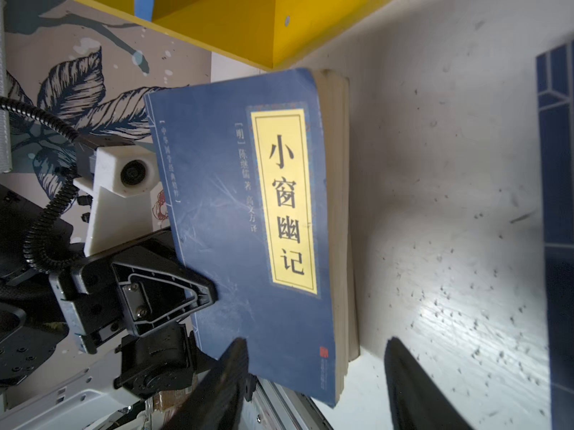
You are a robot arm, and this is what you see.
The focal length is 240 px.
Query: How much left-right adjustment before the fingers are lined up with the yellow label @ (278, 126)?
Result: Left: 1.6 cm.
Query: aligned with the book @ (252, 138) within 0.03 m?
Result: No.
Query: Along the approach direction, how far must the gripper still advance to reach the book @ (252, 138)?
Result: 6.3 cm.
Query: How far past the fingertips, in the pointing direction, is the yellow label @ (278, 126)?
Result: 5.6 cm.
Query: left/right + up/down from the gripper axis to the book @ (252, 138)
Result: Left: 3.1 cm, then up: 6.3 cm.
